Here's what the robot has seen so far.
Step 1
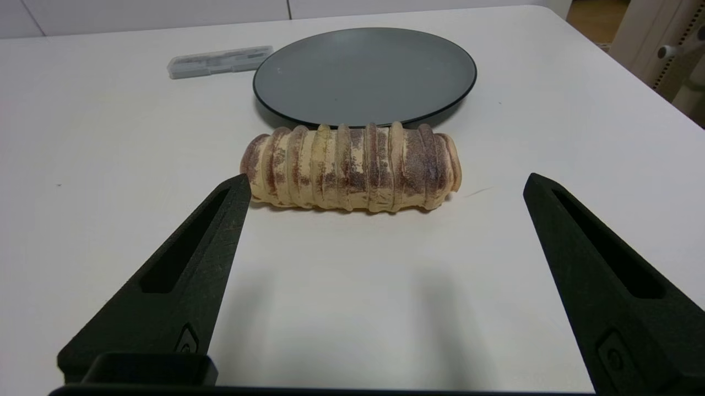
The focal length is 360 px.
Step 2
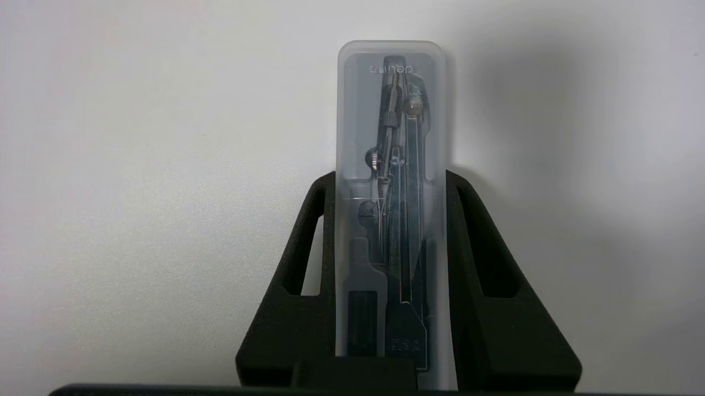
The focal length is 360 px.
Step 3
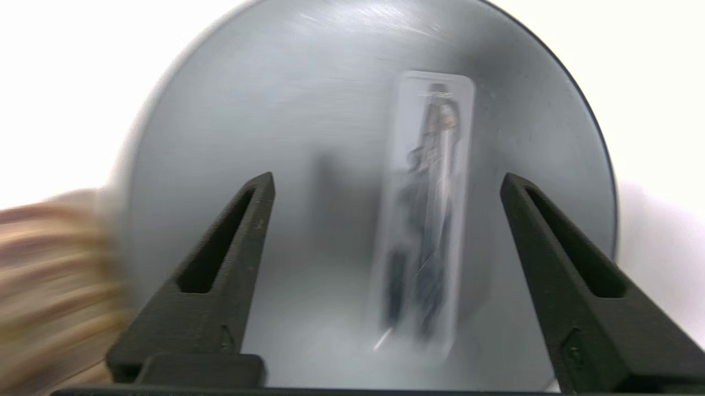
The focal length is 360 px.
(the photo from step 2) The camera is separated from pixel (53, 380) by 14 cm.
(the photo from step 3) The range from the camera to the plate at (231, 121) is 19 cm.
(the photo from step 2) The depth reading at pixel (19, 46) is 15 cm.
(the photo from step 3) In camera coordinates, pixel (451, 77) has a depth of 18 cm.
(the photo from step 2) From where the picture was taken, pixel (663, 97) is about 16 cm away.
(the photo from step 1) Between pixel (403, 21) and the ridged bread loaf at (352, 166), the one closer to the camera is the ridged bread loaf at (352, 166).
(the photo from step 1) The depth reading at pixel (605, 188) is 26 cm.
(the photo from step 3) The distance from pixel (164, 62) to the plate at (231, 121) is 6 cm.
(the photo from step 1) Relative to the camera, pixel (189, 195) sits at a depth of 28 cm.
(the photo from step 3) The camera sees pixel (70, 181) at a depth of 19 cm.
